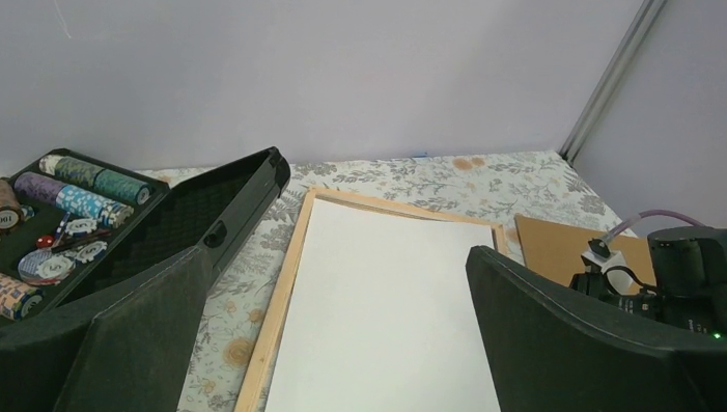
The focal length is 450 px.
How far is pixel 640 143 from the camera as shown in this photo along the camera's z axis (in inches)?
34.63

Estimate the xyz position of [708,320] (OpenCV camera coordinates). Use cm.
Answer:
(30.0, 9.9, 39.8)

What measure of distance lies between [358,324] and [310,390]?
11.0 centimetres

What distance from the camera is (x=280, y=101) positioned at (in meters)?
0.733

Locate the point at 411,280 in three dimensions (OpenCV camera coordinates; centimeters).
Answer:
(7.0, 11.0, 66.7)

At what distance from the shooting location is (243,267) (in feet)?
2.073

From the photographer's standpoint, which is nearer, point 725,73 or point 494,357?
point 494,357

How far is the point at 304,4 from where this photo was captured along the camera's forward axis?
0.635m

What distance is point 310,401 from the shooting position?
0.511 m

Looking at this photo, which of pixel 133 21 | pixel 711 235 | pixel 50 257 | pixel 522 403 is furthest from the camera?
pixel 133 21

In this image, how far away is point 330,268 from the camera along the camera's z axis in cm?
65.9

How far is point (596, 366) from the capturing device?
7.7cm

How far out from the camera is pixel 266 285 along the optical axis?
2.018 feet

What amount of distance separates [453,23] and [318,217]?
38.8 centimetres

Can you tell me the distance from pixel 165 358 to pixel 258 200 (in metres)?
0.398

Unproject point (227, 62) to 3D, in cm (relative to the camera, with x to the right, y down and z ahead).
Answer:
(-20.6, -21.6, 66.0)

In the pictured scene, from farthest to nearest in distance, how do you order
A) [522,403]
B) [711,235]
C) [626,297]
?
[626,297] > [711,235] > [522,403]

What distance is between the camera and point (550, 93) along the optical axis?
0.904 m

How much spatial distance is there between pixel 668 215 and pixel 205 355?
32.19 inches

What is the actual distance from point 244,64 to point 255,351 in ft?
1.370

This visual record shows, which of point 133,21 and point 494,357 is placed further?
point 133,21

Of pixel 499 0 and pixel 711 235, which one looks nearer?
pixel 711 235

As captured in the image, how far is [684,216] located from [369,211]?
567 mm
